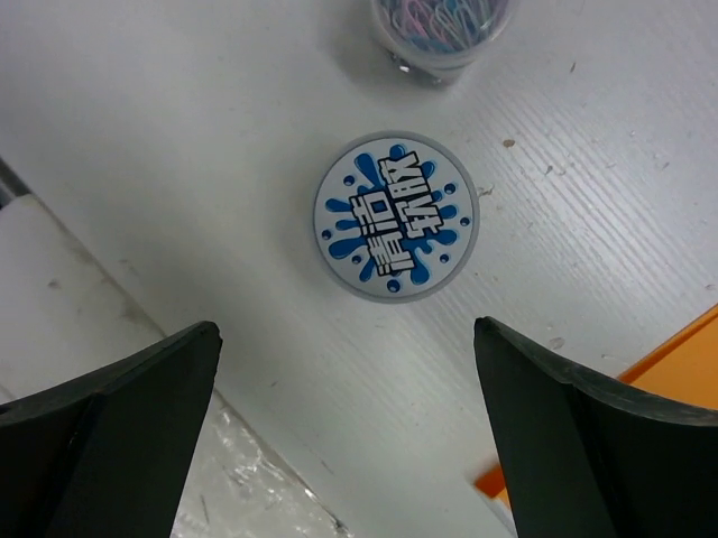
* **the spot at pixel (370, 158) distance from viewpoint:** 15.8 cm.
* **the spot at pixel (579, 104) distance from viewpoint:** 21.8 cm.
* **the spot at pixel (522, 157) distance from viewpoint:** 22.3 cm.
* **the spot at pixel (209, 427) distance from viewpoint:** 25.3 cm.
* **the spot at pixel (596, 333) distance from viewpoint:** 23.4 cm.
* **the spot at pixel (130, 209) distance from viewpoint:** 23.7 cm.
